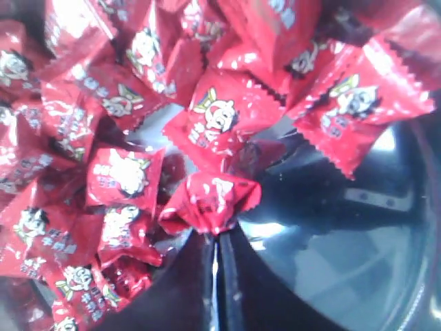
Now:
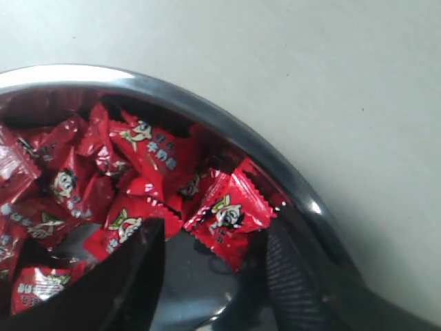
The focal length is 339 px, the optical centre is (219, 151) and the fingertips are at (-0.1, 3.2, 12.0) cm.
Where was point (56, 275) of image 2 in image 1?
[134, 158]
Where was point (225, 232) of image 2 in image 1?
[347, 123]
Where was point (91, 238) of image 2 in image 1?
[173, 122]
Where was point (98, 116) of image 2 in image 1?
out of view
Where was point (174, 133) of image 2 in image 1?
out of view
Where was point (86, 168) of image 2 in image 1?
[170, 30]
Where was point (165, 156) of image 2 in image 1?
[280, 5]
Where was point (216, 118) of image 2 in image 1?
out of view
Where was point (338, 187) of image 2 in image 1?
out of view
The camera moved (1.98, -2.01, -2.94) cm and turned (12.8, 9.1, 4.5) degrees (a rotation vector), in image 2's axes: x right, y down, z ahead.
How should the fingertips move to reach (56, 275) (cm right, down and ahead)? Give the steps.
In image 1: (134, 158)
Lens distortion: small
With the camera's turn undone = (134, 158) rotated by (-12.8, -9.1, -4.5) degrees = (74, 248)
Disparity in y = 248 - 275 = -27 px
Pixels from centre = 248 - 151 = 97 px
Depth = (focal length * move down - pixels from centre * move ahead) / disparity = (339 * (-2.01) - 97 * (-2.94)) / (-27) = (-681.39 - (-285.18)) / (-27) = -396.21 / (-27) = 14.7 cm
Right of the camera = (x - centre x) * depth / focal length = (56 - 219) * 14.7 / 339 = -7.1 cm
Down from the camera = (y - centre y) * depth / focal length = (275 - 151) * 14.7 / 339 = 5.4 cm
Offset = (right, down, depth) - fingertips = (-7.1, 5.4, 14.7) - (-0.1, 3.2, 12.0) = (-7.0, 2.2, 2.7) cm
Would the fingertips close on that exact spot? no
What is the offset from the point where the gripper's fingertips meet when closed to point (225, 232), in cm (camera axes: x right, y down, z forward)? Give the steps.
In image 1: (347, 123)
Lens distortion: small
With the camera's turn undone = (347, 123) rotated by (-12.8, -9.1, -4.5) degrees = (289, 191)
Disparity in x = 289 - 225 = 64 px
Pixels from centre = 289 - 219 = 70 px
Depth = (focal length * move right - pixels from centre * move ahead) / disparity = (339 * 1.98 - 70 * (-2.94)) / 64 = (671.22 - (-205.8)) / 64 = 877.02 / 64 = 13.7 cm
Right of the camera = (x - centre x) * depth / focal length = (225 - 219) * 13.7 / 339 = 0.2 cm
Down from the camera = (y - centre y) * depth / focal length = (232 - 151) * 13.7 / 339 = 3.3 cm
Offset = (right, down, depth) - fingertips = (0.2, 3.3, 13.7) - (-0.1, 3.2, 12.0) = (0.3, 0.1, 1.7) cm
Would the fingertips close on that exact spot? no
